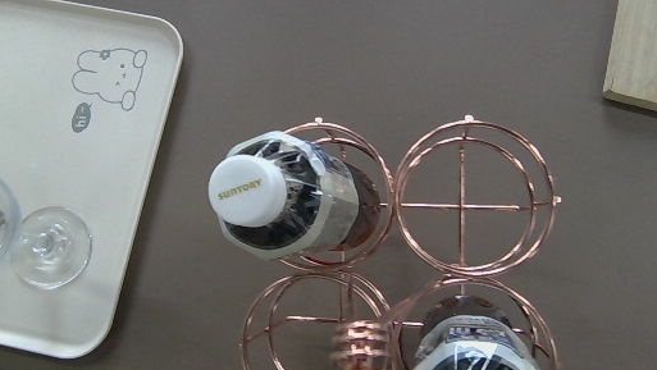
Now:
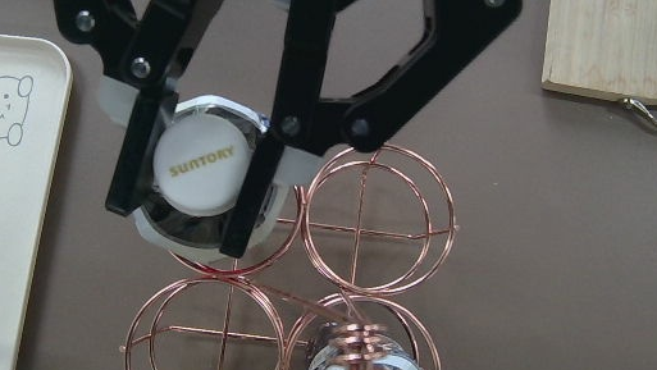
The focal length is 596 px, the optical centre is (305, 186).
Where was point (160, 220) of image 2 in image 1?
moved
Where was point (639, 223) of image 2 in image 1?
out of view
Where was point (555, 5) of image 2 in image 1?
[620, 24]
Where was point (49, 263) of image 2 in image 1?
[152, 215]
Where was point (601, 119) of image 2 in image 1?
[655, 129]
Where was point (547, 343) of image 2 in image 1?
[595, 323]
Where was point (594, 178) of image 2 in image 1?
[646, 180]
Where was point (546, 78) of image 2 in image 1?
[607, 88]
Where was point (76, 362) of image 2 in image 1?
[170, 305]
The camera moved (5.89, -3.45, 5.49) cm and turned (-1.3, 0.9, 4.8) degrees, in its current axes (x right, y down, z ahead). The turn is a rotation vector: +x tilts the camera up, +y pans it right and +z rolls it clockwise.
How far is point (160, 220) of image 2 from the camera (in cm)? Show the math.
In image 1: it moved, so can't triangulate
Depth by eye ≈ 19.8 cm
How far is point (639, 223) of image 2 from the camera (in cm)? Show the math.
In image 1: out of view, so can't triangulate
Depth by eye ≈ 45.3 cm
